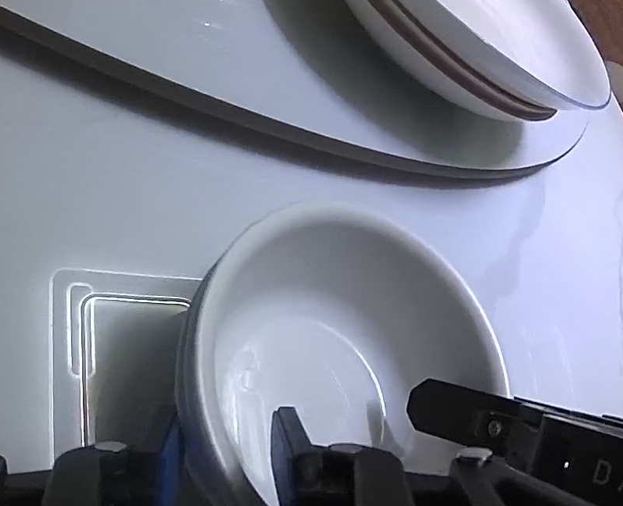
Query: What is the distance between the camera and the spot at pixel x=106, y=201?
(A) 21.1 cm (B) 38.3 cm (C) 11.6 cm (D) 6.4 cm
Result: (A) 21.1 cm
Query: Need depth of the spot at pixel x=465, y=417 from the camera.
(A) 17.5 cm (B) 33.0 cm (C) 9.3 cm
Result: (A) 17.5 cm
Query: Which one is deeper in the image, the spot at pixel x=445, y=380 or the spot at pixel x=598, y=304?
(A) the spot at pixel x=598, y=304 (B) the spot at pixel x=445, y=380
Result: (A) the spot at pixel x=598, y=304
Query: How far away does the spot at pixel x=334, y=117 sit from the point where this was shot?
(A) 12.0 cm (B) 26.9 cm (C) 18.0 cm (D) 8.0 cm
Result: (B) 26.9 cm
